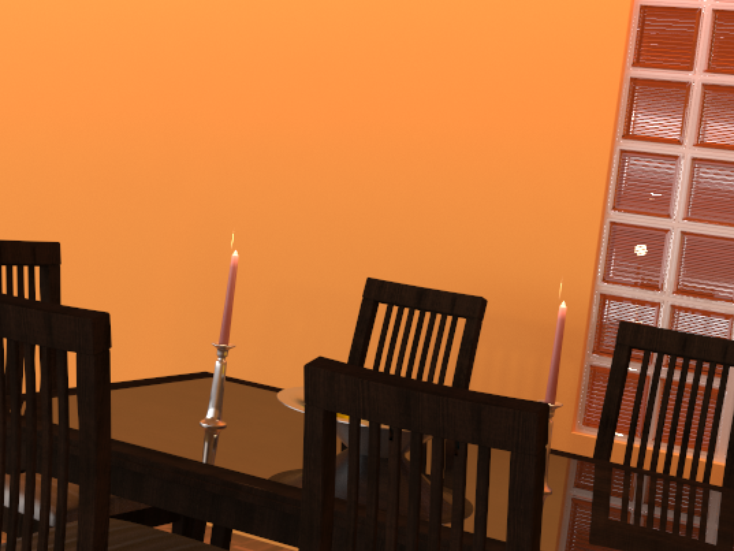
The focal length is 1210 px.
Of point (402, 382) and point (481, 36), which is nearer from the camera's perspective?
point (402, 382)

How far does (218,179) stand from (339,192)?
397 millimetres

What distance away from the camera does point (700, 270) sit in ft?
9.18

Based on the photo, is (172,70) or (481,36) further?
(172,70)

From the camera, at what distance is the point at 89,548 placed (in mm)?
1553

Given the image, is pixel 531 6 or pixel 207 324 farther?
pixel 207 324

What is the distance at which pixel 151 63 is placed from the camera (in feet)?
11.7

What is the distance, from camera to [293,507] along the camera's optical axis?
1.62 meters

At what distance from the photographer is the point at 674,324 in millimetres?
2832

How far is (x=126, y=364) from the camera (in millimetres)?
3594

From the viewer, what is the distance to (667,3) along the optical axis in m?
2.83

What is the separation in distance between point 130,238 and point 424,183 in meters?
0.96

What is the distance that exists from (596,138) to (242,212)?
41.0 inches

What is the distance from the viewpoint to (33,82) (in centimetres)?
377

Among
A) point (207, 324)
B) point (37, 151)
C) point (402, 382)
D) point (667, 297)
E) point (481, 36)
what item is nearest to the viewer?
point (402, 382)

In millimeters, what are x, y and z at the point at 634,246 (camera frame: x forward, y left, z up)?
(2875, -643, 69)

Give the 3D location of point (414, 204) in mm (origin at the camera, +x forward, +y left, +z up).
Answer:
(3142, -125, 185)

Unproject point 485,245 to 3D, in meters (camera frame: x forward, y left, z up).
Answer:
(3.05, -0.30, 0.08)

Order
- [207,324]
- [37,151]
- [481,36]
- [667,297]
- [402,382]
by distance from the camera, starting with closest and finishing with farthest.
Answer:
1. [402,382]
2. [667,297]
3. [481,36]
4. [207,324]
5. [37,151]

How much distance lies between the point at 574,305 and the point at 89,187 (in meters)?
1.55

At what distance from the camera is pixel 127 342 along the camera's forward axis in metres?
3.59

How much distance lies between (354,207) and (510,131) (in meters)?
0.48

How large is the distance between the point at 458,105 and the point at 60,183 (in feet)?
4.35
